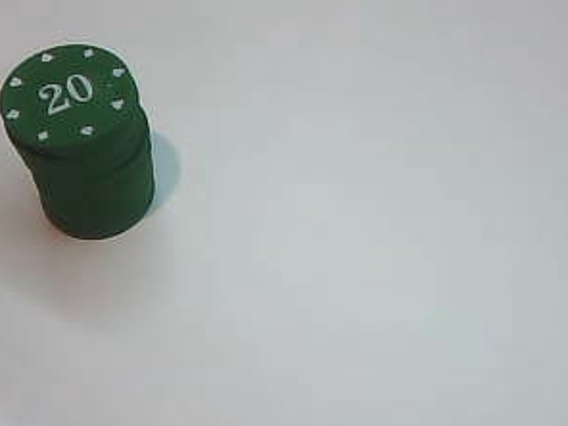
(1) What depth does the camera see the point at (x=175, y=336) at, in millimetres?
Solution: 269 millimetres.
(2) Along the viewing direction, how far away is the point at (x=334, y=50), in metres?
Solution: 0.329 metres.
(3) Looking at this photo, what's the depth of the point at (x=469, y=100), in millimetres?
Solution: 314 millimetres.
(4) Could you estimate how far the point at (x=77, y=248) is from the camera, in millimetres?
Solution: 287 millimetres.
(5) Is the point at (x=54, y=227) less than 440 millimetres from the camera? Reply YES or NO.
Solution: YES.
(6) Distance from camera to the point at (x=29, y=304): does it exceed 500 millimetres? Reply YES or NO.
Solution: NO.
